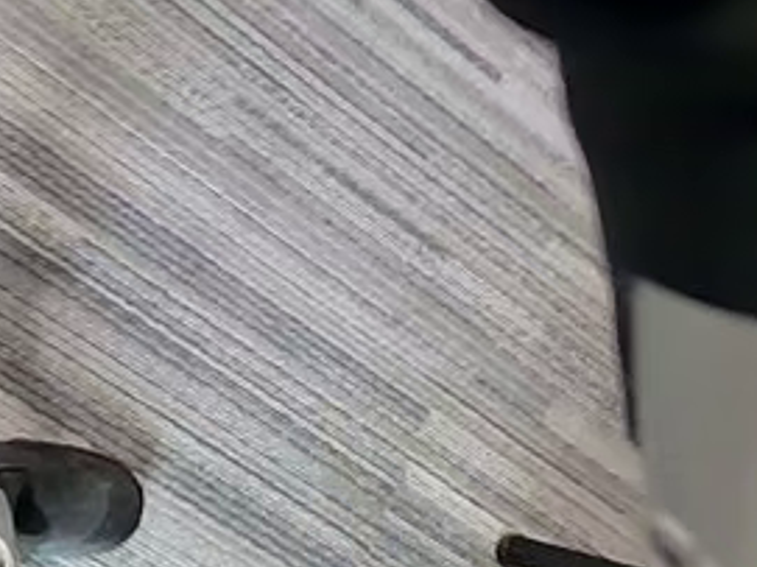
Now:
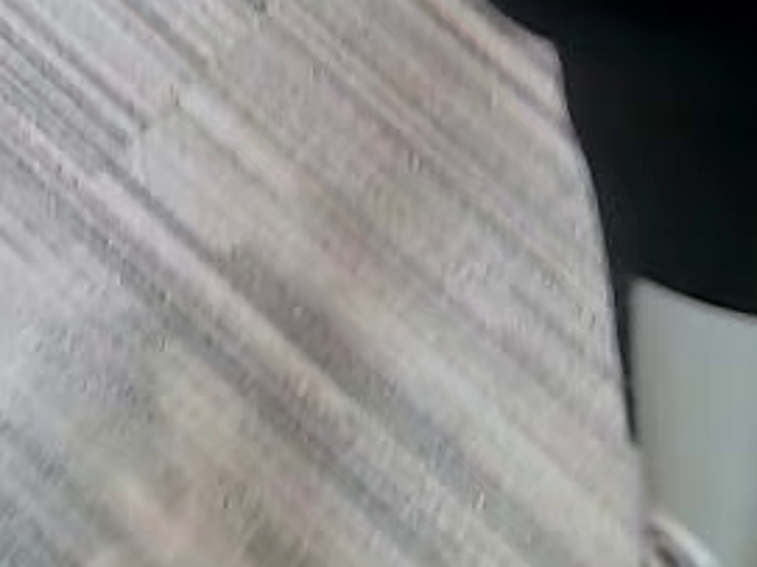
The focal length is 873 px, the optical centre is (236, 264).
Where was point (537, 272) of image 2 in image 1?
[258, 80]
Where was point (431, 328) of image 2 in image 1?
[153, 140]
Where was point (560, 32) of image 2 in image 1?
on the gripper
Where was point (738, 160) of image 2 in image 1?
on the gripper
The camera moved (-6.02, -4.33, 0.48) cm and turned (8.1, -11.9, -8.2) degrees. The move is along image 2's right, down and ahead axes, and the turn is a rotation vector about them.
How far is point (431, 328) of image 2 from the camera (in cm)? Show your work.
Match in image 1: (153, 140)
Lens distortion: small
With the camera's turn undone = (153, 140) rotated by (-8.1, 11.9, 8.2) degrees = (344, 267)
Shift in x = 344 − 431 = -87 px
Pixels from centre = 344 − 236 = 108 px
Depth = (focal length × move right − pixels from centre × move ahead) / shift = (873 × (-6.02) − 108 × 0.48) / (-87) = (-5255.46 − 51.84) / (-87) = -5307.3 / (-87) = 61.0 cm
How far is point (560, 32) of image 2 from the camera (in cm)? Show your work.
Match in image 1: it moves with the camera, so can't triangulate
Estimated depth ≈ 7.2 cm
